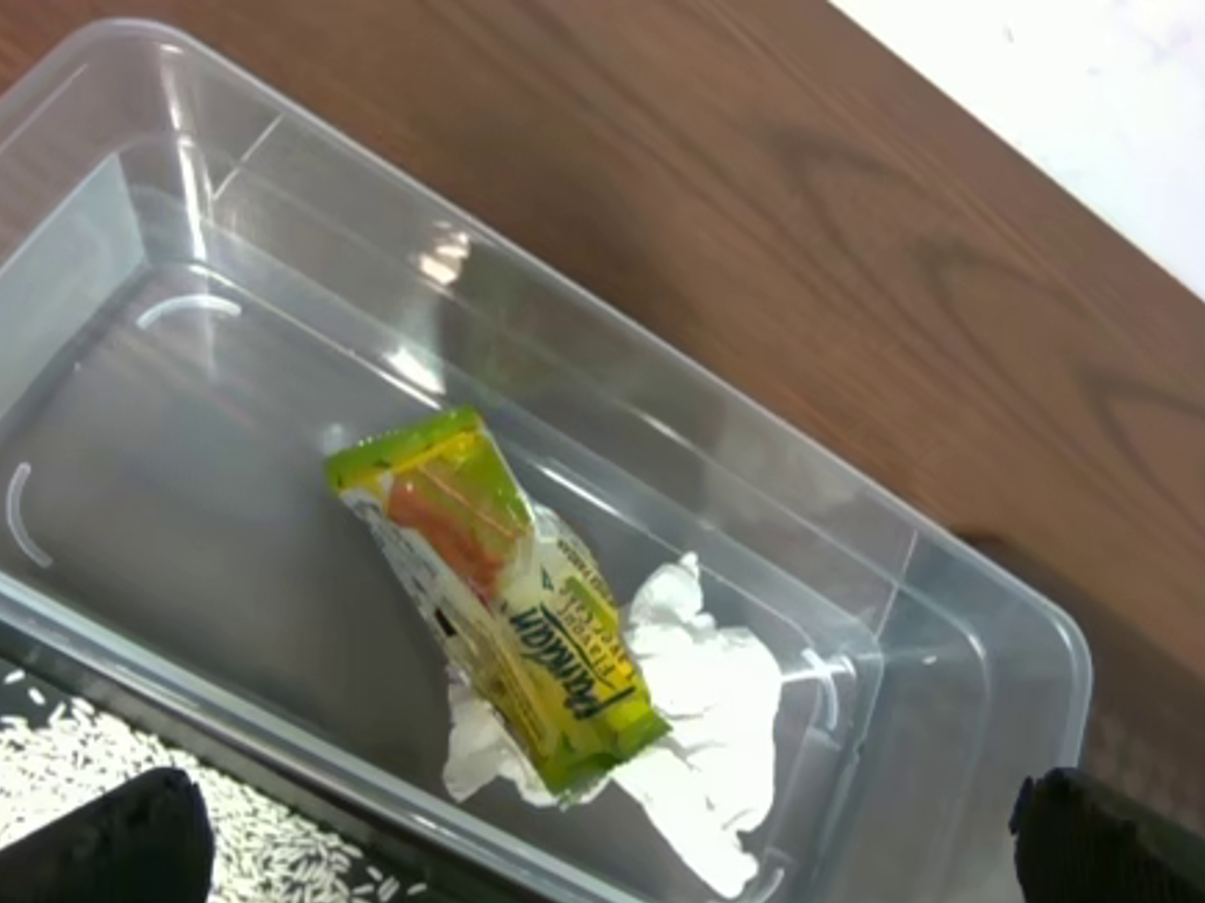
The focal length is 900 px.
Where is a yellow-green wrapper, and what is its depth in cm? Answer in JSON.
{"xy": [502, 602], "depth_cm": 28.4}
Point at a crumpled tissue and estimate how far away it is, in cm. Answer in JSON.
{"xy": [702, 735], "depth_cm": 29.6}
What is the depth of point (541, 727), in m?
0.26
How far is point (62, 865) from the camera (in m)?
0.07
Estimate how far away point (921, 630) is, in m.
0.31
